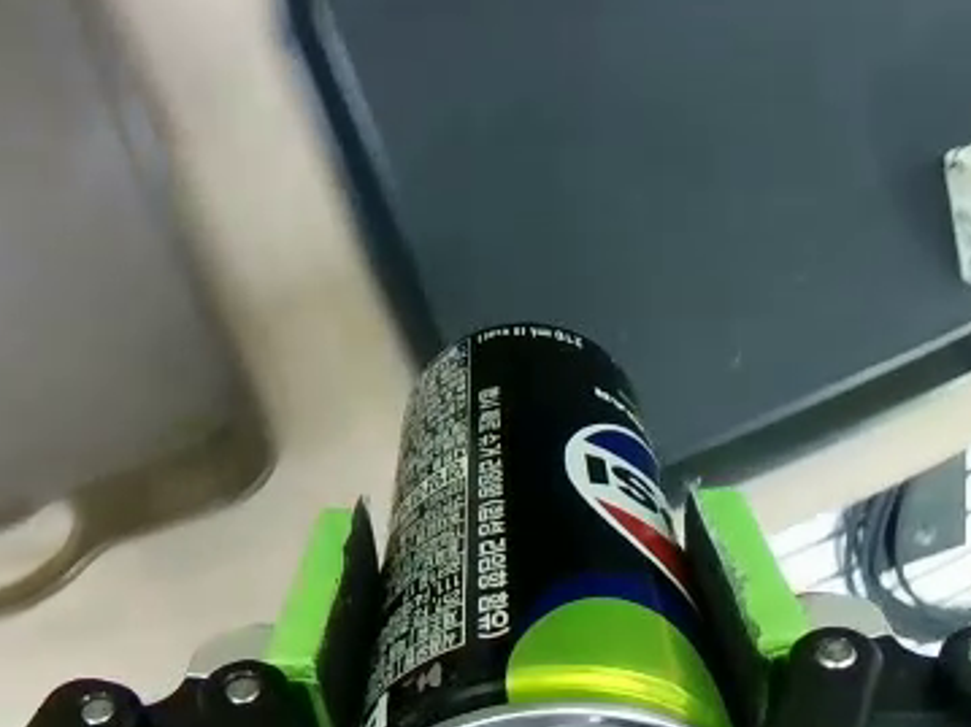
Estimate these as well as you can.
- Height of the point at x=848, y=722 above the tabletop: 268 mm
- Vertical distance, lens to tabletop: 332 mm
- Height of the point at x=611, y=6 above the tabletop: 0 mm
